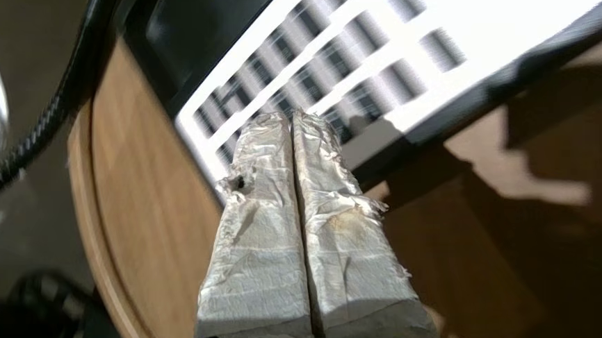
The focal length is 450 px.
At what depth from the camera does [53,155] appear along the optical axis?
508 millimetres

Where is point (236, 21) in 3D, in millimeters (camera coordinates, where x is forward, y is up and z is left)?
(190, 64, 29)

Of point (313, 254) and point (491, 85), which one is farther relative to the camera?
point (491, 85)

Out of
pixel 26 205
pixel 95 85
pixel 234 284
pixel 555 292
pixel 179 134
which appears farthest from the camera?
pixel 26 205

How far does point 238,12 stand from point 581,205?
15.7cm

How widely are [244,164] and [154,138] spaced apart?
0.649 feet

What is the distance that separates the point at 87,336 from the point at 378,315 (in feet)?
1.726

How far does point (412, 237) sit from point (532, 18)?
10.9 cm

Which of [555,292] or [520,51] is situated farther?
[555,292]

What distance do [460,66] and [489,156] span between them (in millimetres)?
59

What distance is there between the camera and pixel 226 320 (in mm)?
70

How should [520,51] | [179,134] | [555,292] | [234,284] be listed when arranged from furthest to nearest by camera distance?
[179,134]
[555,292]
[520,51]
[234,284]

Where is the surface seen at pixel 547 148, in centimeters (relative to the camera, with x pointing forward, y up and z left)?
(18.5, 0.8, -9.5)

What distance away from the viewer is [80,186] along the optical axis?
0.310 m

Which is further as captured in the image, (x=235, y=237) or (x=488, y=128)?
(x=488, y=128)

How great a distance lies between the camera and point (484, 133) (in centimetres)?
19.4

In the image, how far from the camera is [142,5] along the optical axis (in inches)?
8.97

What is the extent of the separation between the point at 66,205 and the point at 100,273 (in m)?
0.289

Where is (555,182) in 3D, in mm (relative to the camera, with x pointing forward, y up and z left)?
(186, -5, -98)

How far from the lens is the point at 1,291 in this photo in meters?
0.547

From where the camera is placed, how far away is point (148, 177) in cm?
28.4

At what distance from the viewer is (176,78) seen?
230mm

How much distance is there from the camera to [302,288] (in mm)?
75
